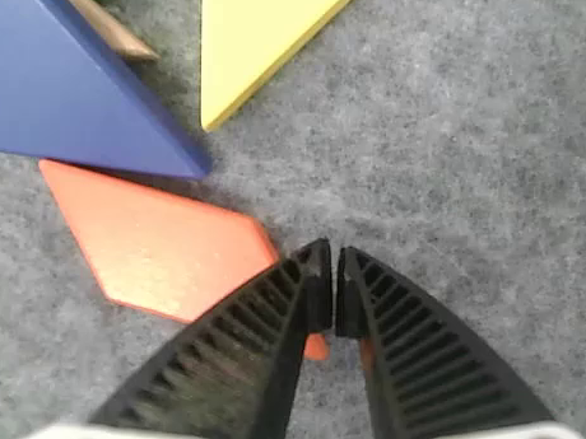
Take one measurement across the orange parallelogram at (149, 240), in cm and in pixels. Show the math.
True size: about 2.7 cm
Opposite edges: (131, 305), (164, 191)
Size in pixels = sqrt((164 - 131)^2 + (305 - 191)^2) = 119 px
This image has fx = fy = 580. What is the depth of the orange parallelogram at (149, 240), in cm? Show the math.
Depth = focal length * true size / size in pixels = 580 * 2.7 / 119 = 13.2 cm
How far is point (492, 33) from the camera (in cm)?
14.5
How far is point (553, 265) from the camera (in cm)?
14.2
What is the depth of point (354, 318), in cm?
11.5
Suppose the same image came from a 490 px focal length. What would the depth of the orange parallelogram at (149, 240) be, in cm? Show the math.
Depth = focal length * true size / size in pixels = 490 * 2.7 / 119 = 11.1 cm
